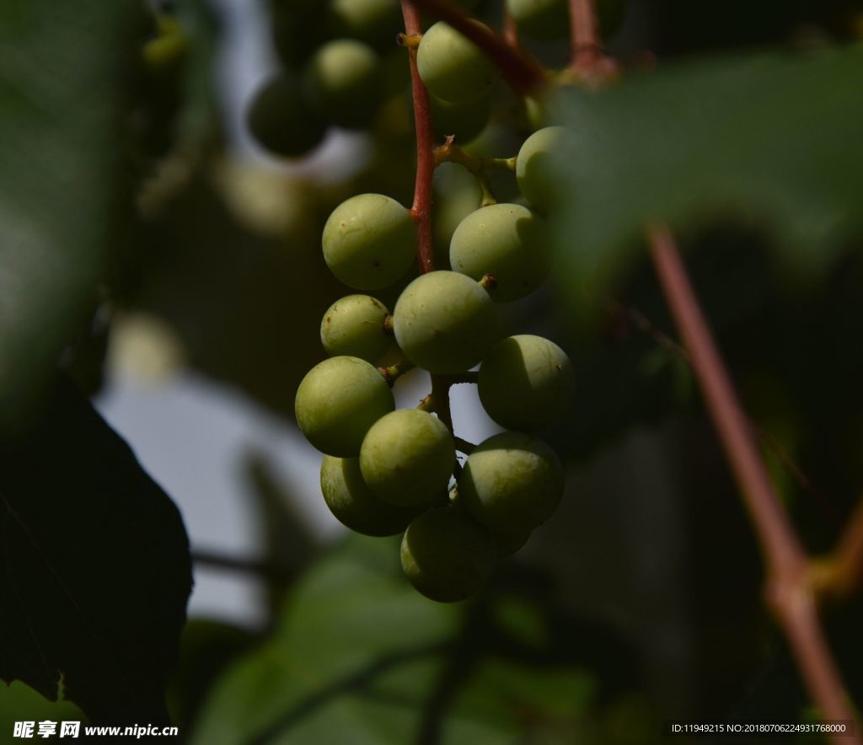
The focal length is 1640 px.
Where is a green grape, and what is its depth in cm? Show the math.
Position in the image: (511, 483)
Edge pixels: (465, 507), (556, 458)
Size in pixels = √((556 - 465)² + (507 - 458)²) = 103 px
Physical size ≈ 1.5 cm
Depth = focal length × physical size / size in pixels = 1640 × 1.5 / 103 = 23.9 cm
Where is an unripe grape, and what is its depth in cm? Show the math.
Position in the image: (444, 322)
Edge pixels: (399, 298), (490, 345)
Size in pixels = √((490 - 399)² + (345 - 298)²) = 102 px
Physical size ≈ 1.5 cm
Depth = focal length × physical size / size in pixels = 1640 × 1.5 / 102 = 24.1 cm
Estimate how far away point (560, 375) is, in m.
0.245
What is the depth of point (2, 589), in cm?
26.4
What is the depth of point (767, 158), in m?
0.192
